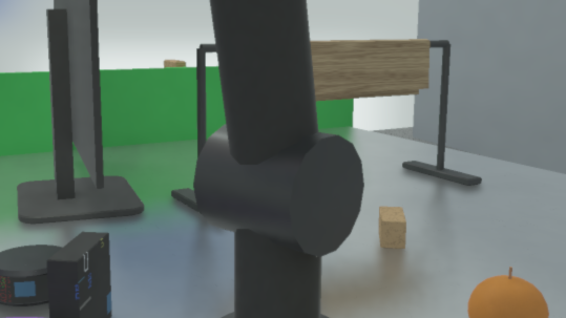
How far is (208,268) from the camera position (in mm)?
748

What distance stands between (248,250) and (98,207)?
51.9 cm

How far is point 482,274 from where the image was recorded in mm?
747

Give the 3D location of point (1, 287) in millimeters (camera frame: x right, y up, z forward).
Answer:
(-262, -119, 632)

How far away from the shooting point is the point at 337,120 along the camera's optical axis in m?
1.749

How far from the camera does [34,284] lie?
0.633m

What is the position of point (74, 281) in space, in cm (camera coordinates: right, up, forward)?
(-16.4, -9.6, 53.6)

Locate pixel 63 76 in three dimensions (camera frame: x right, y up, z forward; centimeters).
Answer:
(-30.8, 11.6, 95.1)

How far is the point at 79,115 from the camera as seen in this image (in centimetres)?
86.2

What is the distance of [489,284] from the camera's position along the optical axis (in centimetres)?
57.2

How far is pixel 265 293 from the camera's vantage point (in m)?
0.479

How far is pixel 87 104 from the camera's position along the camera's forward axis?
2.469ft

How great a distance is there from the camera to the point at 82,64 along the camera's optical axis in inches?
30.86
